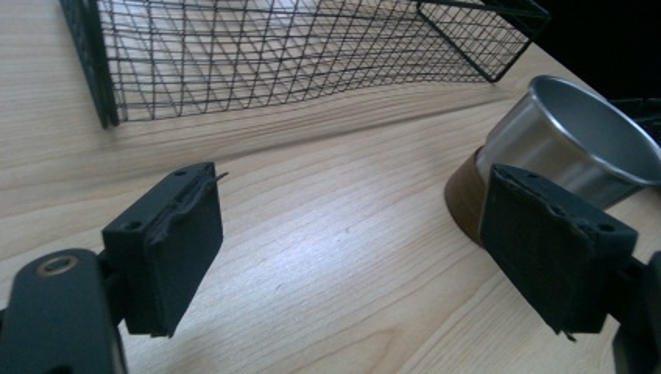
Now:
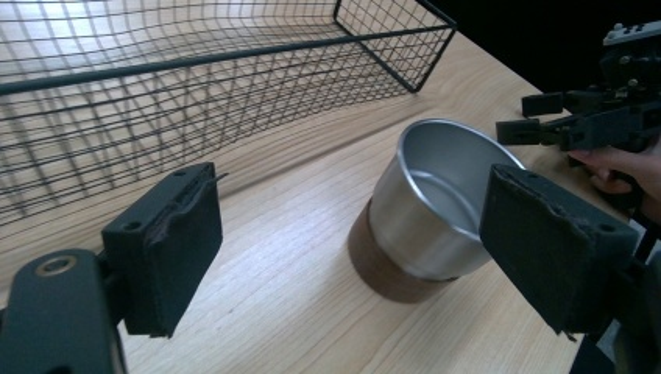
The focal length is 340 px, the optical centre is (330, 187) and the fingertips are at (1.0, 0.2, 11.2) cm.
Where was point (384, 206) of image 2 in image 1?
[511, 146]
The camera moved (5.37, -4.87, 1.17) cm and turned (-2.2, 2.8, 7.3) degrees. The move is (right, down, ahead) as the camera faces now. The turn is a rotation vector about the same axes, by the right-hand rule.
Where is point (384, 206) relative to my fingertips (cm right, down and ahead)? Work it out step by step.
Same point in image 1: (511, 146)
Lens distortion: small
With the camera's turn undone = (511, 146) rotated by (2.2, -2.8, -7.3) degrees = (484, 113)
Disparity in x = 484 − 384 = 100 px
Pixels from centre = 484 − 330 = 154 px
Depth = (focal length × move right − pixels from centre × move ahead) ÷ disparity = (340 × 5.37 − 154 × 1.17) ÷ 100 = (1825.8 − 180.18) ÷ 100 = 1645.62 ÷ 100 = 16.5 cm
Right of the camera = (x − centre x) × depth ÷ focal length = (384 − 330) × 16.5 ÷ 340 = 2.6 cm
Down from the camera = (y − centre y) × depth ÷ focal length = (206 − 187) × 16.5 ÷ 340 = 0.9 cm
From the fingertips = (right, down, depth) − fingertips = (2.6, 0.9, 16.5) − (1.0, 0.2, 11.2) = (1.6, 0.7, 5.3) cm
Between the fingers? no
